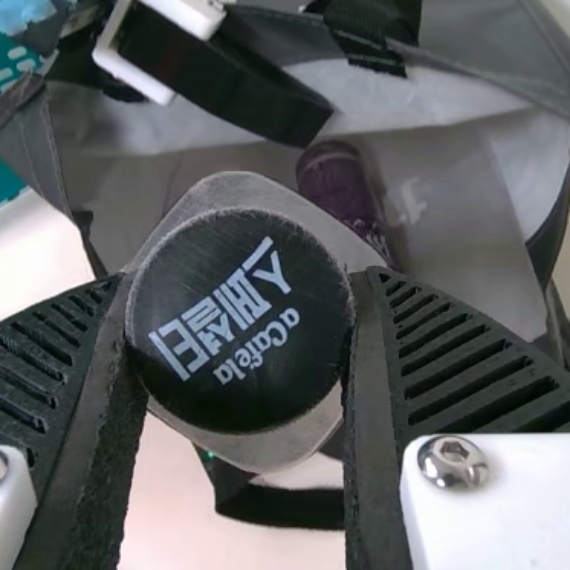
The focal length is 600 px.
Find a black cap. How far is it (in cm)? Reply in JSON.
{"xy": [239, 320], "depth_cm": 9.7}
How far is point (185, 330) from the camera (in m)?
0.10
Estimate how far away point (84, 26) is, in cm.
22.0
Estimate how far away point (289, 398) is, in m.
0.10
